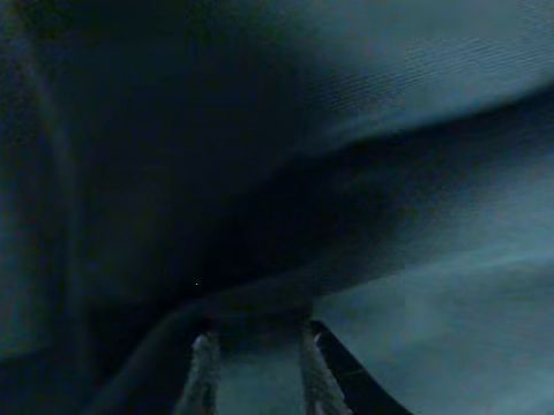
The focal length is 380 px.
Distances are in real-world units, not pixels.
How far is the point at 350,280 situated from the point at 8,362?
4.27 inches

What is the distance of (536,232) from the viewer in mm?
117

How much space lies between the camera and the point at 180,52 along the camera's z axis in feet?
0.321

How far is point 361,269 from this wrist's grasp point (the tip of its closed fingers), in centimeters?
3.9

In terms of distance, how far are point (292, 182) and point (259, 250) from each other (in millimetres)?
22

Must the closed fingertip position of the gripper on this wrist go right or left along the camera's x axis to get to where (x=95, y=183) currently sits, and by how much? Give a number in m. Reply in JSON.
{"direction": "left", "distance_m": 0.046}

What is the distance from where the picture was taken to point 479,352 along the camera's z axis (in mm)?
121

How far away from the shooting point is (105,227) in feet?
0.347

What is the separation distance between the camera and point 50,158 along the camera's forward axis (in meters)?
0.101

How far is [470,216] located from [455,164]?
1.7cm

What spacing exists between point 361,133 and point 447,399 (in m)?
0.088

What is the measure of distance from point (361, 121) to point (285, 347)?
2.77 inches

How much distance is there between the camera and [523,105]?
0.107m

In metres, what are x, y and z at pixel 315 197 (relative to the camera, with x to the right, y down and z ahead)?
(0.011, -0.003, 0.109)

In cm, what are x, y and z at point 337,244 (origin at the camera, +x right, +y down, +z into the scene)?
(1.8, 1.1, 11.1)

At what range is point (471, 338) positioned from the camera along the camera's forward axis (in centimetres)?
12.0

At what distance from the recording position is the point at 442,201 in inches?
4.42

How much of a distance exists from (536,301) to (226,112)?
0.366ft

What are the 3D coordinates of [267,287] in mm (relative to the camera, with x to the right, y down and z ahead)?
(-3, 24, 112)

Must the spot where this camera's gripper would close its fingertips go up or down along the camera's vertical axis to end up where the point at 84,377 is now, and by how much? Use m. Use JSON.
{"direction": "down", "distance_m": 0.019}

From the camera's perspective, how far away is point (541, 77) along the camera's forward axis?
10.5 cm

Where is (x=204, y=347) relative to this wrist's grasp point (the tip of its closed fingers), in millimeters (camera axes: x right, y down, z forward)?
(-11, -3, -13)
